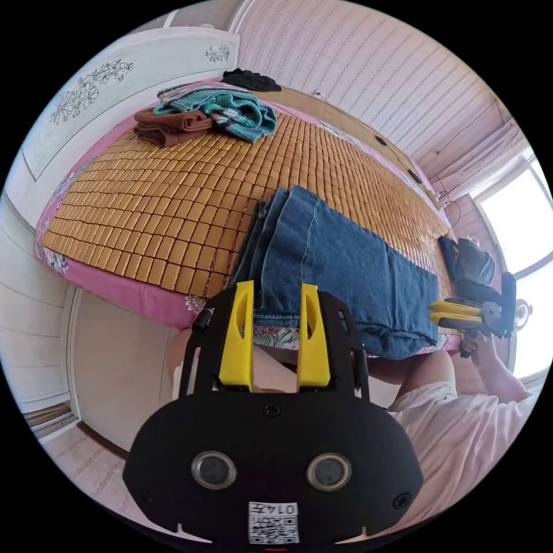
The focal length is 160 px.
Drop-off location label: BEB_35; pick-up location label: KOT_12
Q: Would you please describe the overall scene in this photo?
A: A bed covered with a tan tiled mat has folded blue denim on it, with a pile of brown, teal and other clothes further back. A black gripper with yellow jaws is in the foreground, and a person with a second yellow-jawed gripper is at the right. The room has pale pink walls and a bright window on the right.
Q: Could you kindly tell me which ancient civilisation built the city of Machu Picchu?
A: Machu Picchu was built by the Inca.
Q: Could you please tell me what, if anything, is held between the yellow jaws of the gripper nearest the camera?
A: Nothing that I can see.
Q: Estimate depth: the point at (x=392, y=207). Answer in mm.
A: About 507 mm
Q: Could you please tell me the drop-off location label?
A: The drop-off location label is BEB_35.
